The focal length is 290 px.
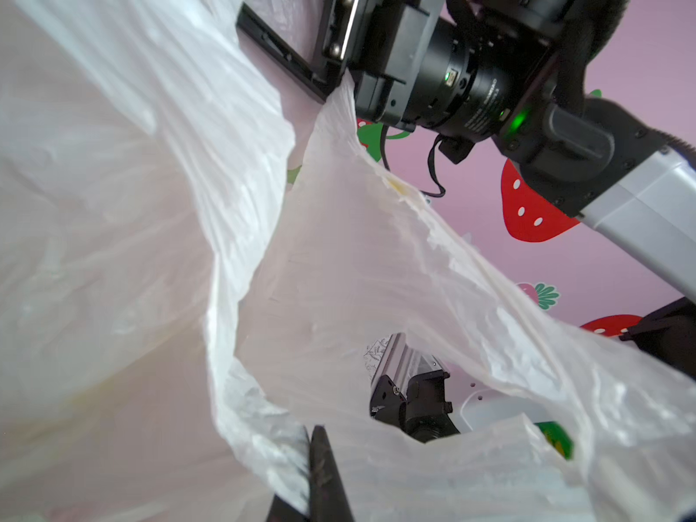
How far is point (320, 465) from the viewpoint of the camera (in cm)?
6.5

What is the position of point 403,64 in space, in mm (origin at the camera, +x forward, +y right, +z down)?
(151, 26, -89)

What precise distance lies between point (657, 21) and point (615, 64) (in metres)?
0.049

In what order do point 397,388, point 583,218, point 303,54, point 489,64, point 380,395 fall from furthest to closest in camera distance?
point 397,388
point 380,395
point 583,218
point 489,64
point 303,54

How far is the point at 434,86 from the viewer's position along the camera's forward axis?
0.186m

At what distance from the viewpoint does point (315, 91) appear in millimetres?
167

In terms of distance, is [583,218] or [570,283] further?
[570,283]

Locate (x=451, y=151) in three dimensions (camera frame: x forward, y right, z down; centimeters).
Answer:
(25.1, 8.1, -8.2)

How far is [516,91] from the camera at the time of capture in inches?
8.18

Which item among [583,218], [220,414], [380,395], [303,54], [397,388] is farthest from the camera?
[397,388]

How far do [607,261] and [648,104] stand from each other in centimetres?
22.7

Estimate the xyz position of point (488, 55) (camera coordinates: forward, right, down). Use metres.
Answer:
(0.196, 0.083, -0.116)

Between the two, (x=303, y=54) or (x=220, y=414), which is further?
(x=303, y=54)

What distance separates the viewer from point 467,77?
19.2 centimetres

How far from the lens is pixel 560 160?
0.206 metres

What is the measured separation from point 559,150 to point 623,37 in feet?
1.398

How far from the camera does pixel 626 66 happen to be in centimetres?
47.9

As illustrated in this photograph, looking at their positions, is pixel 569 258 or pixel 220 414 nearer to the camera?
pixel 220 414

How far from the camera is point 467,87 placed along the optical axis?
19.7cm

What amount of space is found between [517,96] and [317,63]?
13.4 centimetres

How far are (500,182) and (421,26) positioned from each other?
0.496 metres

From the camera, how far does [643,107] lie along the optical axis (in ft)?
1.599

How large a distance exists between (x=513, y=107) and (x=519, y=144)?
0.074ft
